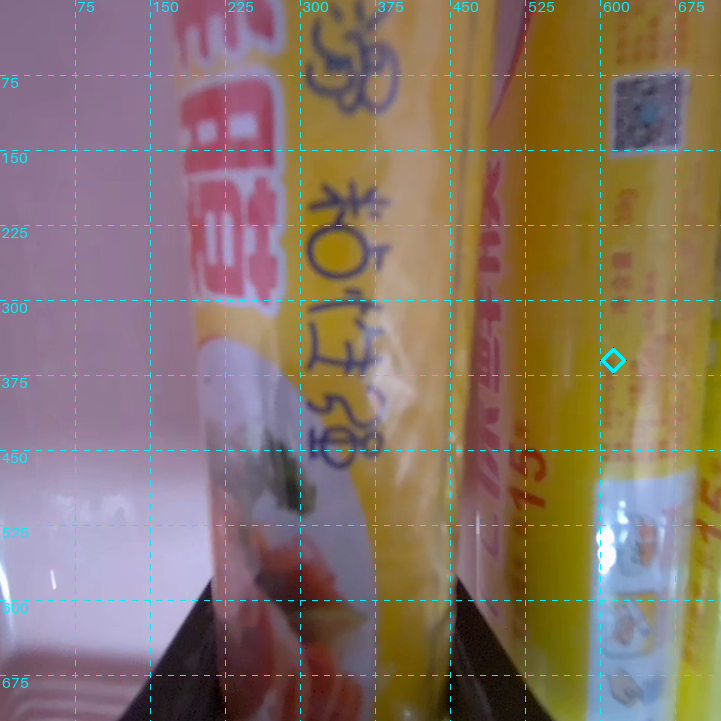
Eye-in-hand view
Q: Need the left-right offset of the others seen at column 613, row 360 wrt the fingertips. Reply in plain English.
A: That's 0.049 m to the right.
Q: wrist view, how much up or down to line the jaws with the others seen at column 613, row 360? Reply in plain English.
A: 0.050 m up relative to the gripper axis.
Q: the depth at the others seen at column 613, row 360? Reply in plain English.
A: The depth is 0.077 m.
